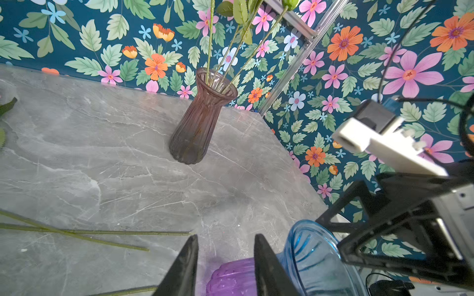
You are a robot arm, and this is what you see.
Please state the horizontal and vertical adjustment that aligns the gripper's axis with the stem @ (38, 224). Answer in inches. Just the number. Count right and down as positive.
-11.0, 4.5

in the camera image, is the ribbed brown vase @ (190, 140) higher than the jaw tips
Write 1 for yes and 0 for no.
1

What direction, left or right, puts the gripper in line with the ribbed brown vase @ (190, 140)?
left

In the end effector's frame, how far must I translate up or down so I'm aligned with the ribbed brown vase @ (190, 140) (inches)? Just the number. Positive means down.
3.1

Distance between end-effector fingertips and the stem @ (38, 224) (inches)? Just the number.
12.6

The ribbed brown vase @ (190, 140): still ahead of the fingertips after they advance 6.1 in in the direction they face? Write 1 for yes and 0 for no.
1

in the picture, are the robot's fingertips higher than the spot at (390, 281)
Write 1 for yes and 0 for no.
1

